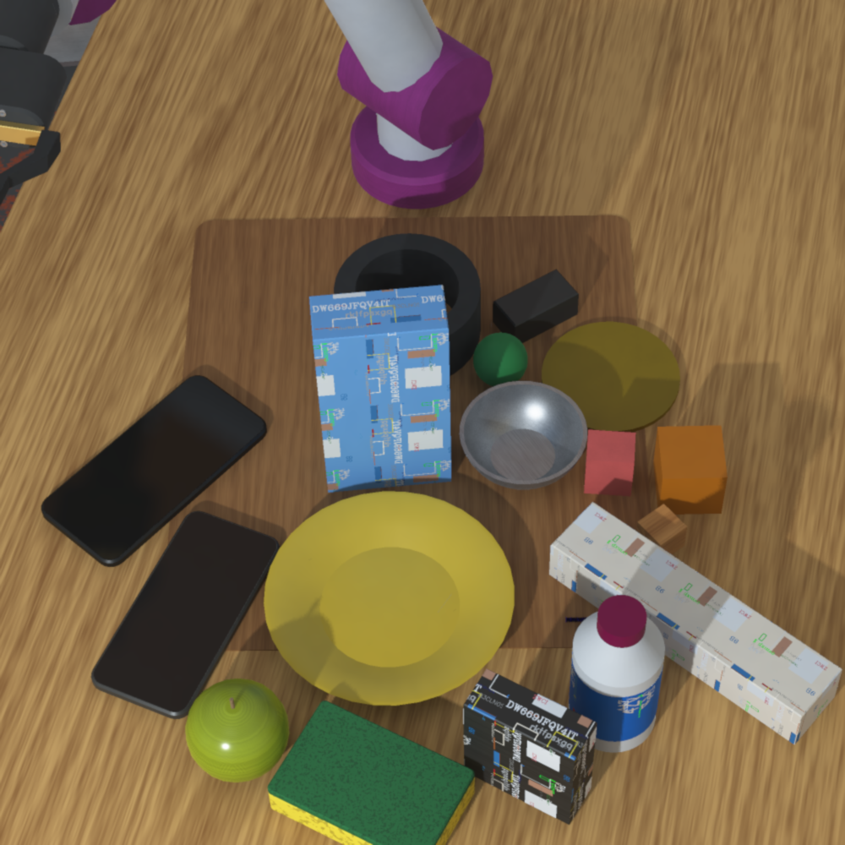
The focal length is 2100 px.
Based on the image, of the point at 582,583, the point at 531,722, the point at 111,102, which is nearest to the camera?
the point at 531,722

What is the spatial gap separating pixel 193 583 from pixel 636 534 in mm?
302

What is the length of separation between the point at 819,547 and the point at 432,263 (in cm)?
35.4

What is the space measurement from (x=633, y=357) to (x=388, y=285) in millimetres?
193

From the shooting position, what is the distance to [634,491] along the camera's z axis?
147.7cm

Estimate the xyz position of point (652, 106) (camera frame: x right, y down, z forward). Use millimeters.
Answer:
(187, -256, 1701)

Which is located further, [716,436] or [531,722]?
[716,436]

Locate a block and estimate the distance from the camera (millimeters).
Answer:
[536, 307], 1544 millimeters

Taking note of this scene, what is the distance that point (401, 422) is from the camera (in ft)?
4.66

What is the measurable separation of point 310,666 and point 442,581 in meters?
0.11

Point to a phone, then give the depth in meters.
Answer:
(153, 470), 1.486 meters

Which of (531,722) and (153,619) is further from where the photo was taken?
(153,619)

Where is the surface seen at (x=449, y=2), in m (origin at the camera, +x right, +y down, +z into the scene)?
(0.023, -0.357, 1.779)

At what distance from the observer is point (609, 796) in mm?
1339

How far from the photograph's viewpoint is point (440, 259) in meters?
1.55

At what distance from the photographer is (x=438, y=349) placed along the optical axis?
1.36 meters

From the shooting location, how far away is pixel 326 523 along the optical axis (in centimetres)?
144.7

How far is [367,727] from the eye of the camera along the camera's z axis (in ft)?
4.39

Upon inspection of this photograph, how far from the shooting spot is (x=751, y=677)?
52.88 inches
